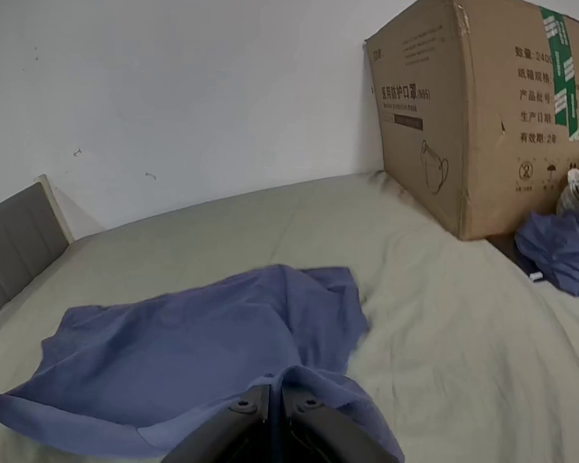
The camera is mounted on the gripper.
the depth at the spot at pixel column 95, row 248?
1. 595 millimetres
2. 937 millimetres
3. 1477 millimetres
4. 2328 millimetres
2. 937 millimetres
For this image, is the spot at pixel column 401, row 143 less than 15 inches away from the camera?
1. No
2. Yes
1. No
